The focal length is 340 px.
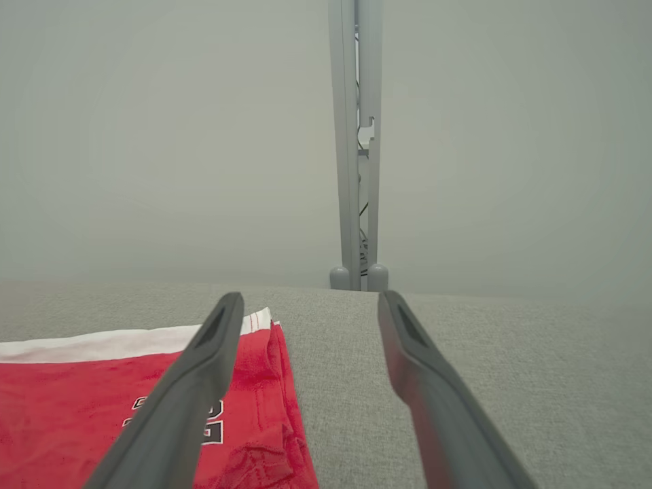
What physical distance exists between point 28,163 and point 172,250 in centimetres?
34.0

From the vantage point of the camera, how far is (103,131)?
0.607m

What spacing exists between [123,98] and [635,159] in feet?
2.646

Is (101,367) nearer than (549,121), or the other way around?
(101,367)

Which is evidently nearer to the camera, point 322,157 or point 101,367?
point 101,367

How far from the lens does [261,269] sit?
0.686 m

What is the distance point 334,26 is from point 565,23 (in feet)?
0.971

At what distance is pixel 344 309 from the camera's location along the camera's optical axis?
0.325 m

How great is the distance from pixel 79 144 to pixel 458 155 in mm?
682

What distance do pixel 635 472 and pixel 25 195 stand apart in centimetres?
100.0

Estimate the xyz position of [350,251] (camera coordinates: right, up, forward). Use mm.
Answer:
(45, -14, 643)

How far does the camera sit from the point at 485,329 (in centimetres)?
28.3

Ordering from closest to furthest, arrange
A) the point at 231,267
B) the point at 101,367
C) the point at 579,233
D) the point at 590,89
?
the point at 101,367 → the point at 590,89 → the point at 579,233 → the point at 231,267

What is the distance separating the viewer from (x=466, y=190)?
563 millimetres

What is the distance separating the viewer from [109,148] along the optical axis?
24.37 inches

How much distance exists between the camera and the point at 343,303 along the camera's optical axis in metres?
0.338

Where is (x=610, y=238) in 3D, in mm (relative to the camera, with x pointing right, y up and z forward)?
(452, 10, 553)

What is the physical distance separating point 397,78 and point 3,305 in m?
0.596

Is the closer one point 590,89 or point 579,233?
point 590,89

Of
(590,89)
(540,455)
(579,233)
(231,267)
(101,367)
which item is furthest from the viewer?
(231,267)

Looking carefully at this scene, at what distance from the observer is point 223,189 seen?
62.1 centimetres

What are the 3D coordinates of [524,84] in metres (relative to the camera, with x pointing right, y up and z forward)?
(0.271, 0.219, 0.489)

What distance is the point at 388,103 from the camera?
0.530m
